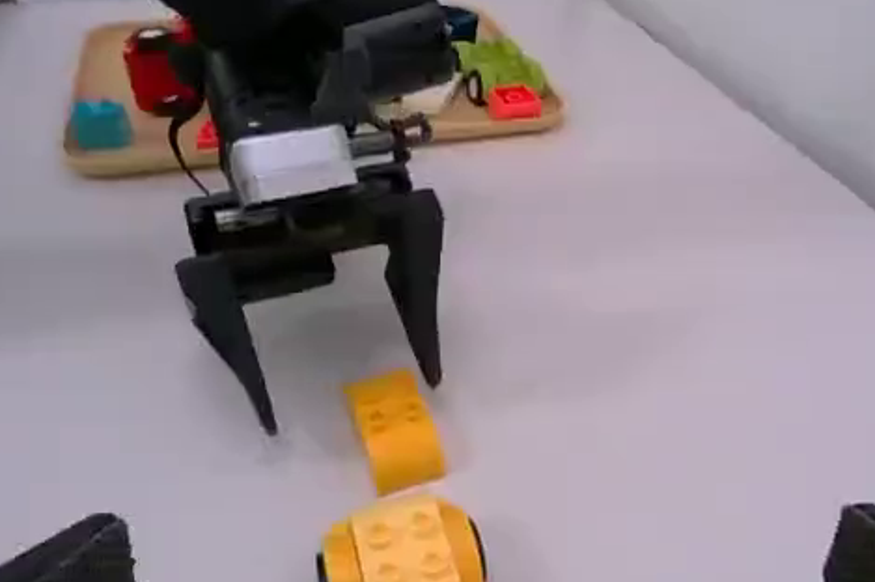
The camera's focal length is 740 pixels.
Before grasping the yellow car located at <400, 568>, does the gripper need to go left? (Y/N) Y
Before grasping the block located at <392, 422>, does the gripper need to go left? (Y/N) Y
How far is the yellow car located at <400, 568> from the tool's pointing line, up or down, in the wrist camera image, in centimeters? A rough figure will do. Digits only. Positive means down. +12
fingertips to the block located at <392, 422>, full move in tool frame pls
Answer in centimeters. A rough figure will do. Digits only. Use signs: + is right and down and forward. (-4, +13, +20)
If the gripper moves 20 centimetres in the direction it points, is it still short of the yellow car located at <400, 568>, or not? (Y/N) N
